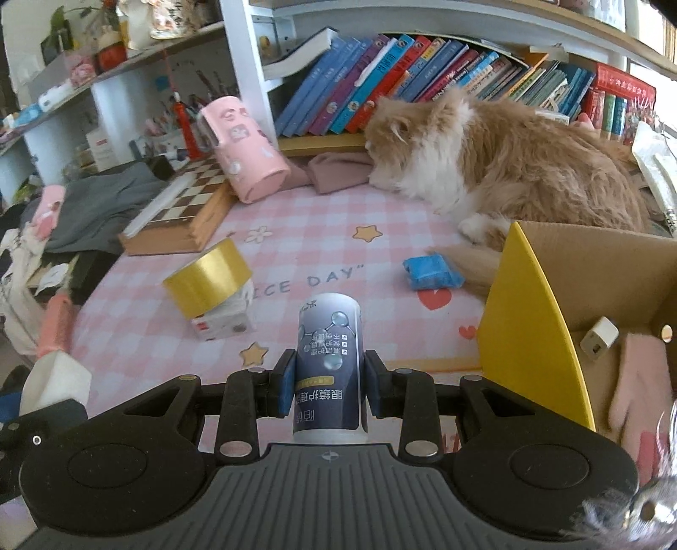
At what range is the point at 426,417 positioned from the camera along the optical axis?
6.7 cm

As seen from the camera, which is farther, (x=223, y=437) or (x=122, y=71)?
(x=122, y=71)

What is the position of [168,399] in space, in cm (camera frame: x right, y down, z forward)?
(-4.4, 3.3, 7.6)

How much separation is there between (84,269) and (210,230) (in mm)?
232

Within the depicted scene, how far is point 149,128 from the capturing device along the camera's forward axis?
0.653 meters

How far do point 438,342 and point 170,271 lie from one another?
332mm

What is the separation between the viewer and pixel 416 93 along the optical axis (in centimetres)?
47.9

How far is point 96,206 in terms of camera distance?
0.432 m

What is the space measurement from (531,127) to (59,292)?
2.234 ft

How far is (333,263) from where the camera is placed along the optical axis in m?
0.348

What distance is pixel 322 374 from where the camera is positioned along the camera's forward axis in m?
0.117

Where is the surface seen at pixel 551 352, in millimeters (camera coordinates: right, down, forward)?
(107, 34, 121)

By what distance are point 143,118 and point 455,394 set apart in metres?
0.921

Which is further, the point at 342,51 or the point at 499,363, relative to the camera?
the point at 342,51

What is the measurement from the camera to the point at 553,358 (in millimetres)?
118

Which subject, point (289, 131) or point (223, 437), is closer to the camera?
point (223, 437)

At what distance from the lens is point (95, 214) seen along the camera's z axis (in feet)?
1.397

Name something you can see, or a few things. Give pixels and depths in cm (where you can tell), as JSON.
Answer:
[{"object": "pink glove", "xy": [639, 389]}, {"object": "box", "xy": [529, 313], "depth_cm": 15.0}, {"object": "dark blue spray bottle", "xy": [328, 360], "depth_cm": 12.2}, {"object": "white charger", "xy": [599, 339]}]
